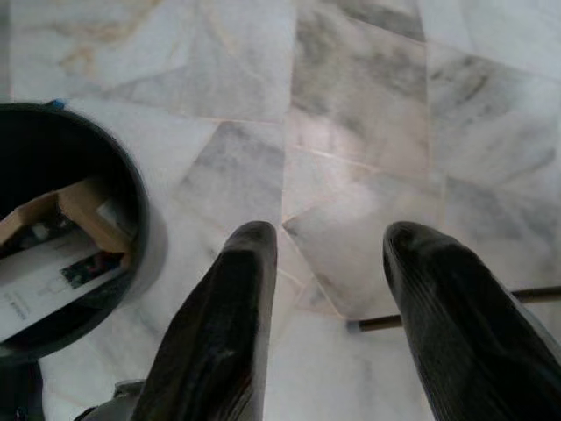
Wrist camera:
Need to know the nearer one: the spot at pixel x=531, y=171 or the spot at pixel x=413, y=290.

The spot at pixel x=413, y=290

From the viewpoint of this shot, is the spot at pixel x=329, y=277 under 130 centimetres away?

Yes

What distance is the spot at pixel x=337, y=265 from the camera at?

70.6 centimetres

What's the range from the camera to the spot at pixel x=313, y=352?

67.4 centimetres

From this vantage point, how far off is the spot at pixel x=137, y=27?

75.2 centimetres

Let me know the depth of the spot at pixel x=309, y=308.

68.7 centimetres

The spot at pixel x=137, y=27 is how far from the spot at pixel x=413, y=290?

84.6 centimetres

